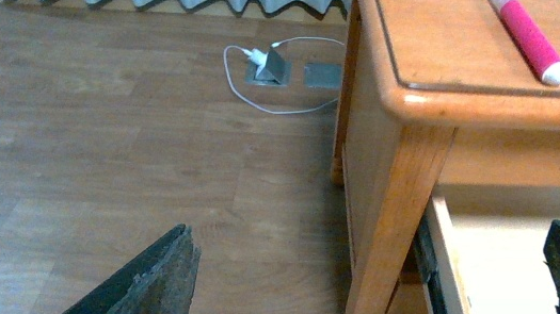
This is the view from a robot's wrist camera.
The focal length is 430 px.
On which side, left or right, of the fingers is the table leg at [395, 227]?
Right, that's it.
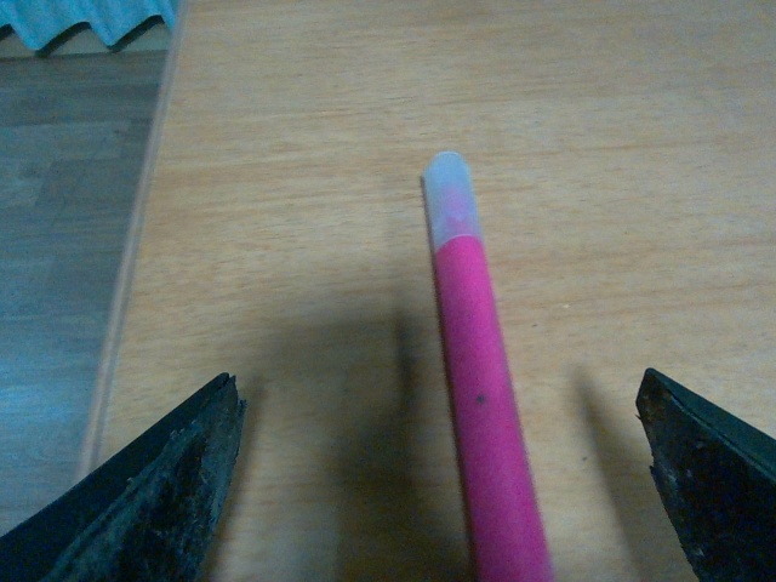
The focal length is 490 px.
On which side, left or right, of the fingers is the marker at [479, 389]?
Right, that's it.
